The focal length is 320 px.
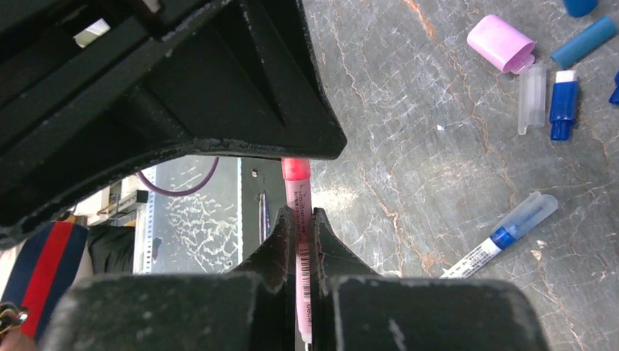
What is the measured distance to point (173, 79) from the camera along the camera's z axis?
85 mm

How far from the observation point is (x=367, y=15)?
1.071 ft

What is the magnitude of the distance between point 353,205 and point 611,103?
0.194m

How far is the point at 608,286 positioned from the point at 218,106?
0.222 meters

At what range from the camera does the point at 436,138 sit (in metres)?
0.258

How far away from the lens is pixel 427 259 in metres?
0.251

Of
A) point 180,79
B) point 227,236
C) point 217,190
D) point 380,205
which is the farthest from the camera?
point 217,190

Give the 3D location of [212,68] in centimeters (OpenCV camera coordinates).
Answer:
(-2.8, -3.1, 9.5)

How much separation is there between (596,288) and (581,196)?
0.168ft

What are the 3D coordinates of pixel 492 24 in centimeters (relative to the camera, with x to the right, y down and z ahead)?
(12.5, -10.3, 22.0)

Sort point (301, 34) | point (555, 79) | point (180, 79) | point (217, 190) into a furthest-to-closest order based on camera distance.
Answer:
1. point (217, 190)
2. point (555, 79)
3. point (301, 34)
4. point (180, 79)

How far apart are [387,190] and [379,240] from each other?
0.147ft

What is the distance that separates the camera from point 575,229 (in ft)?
0.618

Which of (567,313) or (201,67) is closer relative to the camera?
(201,67)

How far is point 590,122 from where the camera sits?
190mm

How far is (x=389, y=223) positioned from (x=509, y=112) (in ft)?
0.404

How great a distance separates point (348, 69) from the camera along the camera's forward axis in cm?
33.6

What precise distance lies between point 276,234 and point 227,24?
6.7cm

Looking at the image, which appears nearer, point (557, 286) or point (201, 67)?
point (201, 67)

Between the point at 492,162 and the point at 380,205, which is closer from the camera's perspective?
the point at 492,162

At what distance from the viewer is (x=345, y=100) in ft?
1.098

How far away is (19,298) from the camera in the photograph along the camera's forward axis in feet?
2.657

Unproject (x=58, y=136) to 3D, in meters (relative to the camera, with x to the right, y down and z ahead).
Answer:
(-0.044, -0.007, 0.056)
